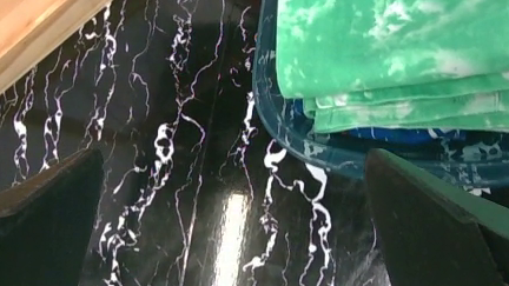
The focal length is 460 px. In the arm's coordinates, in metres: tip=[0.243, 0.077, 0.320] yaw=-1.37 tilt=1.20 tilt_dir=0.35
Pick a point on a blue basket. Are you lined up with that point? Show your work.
Blue basket: pixel (488, 159)
Spot straight below the gripper: (358, 211)
Offset right in the image ≈ 0.104 m
Offset up in the image ≈ 0.028 m
Image right, in the arm's axes = (cos(yaw), sin(yaw)) = (cos(-1.37), sin(-1.37)) = (0.199, -0.980)
Image up, in the arm's axes = (-sin(yaw), cos(yaw)) = (0.980, 0.199)
Move = offset right * image right + offset up * image up = 0.104 * (0.199, -0.980) + 0.028 * (0.980, 0.199) = (0.048, -0.096) m
Target = tip + move = (0.243, 0.077) + (0.048, -0.096) = (0.291, -0.019) m
Length of the move = sqrt(0.048^2 + (-0.096)^2) = 0.107 m
Lined up (within 0.02 m)? 0.107 >= 0.02, so no
